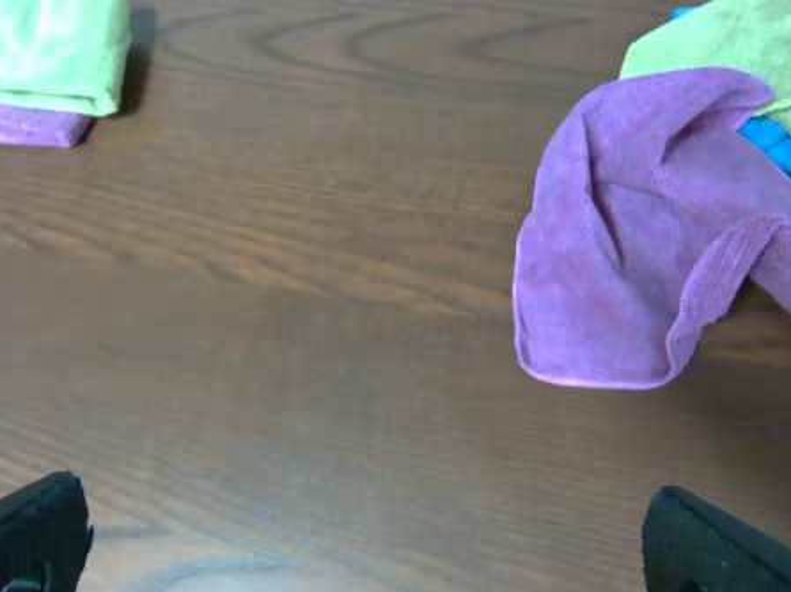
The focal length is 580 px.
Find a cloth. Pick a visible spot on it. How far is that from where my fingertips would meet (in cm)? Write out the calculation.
Where the fingertips would meet: pixel (360, 527), depth ≈ 9.5 cm
Cloth: pixel (641, 151), depth ≈ 35.1 cm
Ahead = object depth - fingertip depth = 35.1 - 9.5 = 25.6 cm
Right of the fingertips ≈ 17.1 cm
Down from the fingertips ≈ -13.6 cm
Straight-line distance = sqrt(ahead^2 + right^2 + down^2) = sqrt(25.6^2 + 17.1^2 + (-13.6)^2) = 33.7 cm
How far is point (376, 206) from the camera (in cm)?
43.8
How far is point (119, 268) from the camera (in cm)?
45.9
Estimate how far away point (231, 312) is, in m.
0.424
